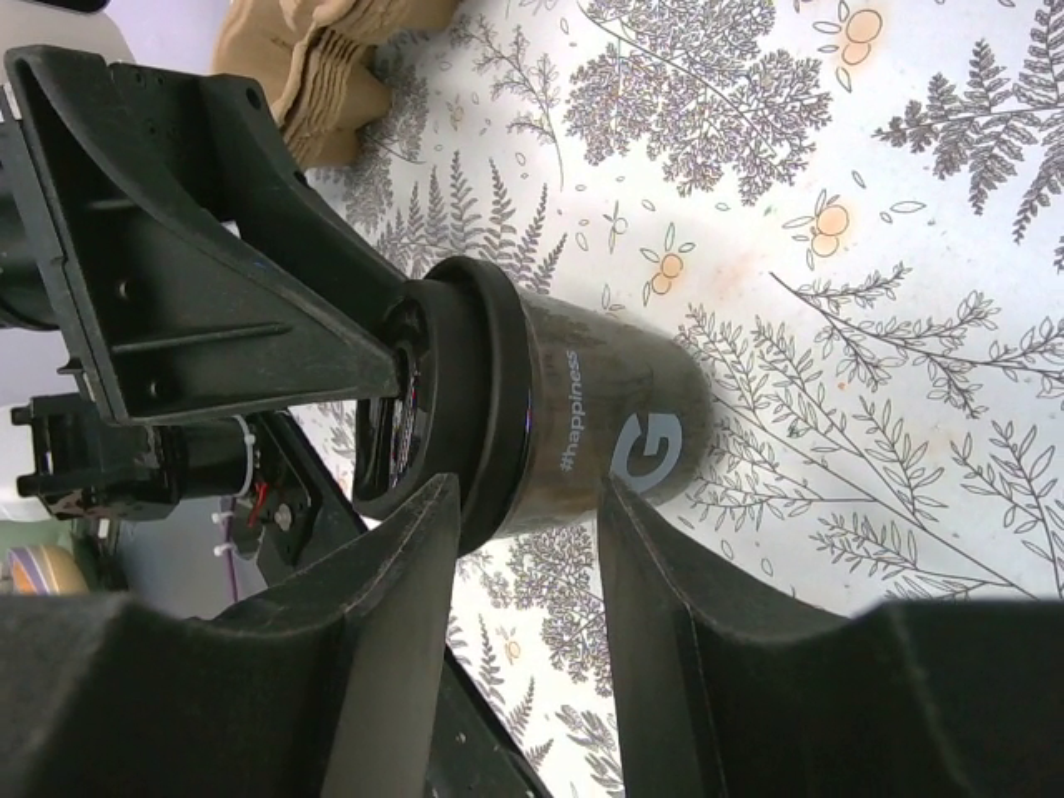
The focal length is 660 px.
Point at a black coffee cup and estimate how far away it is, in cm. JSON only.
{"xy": [534, 394], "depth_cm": 16.5}
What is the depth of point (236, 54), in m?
0.390
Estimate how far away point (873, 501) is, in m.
0.203
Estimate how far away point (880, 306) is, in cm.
20.1
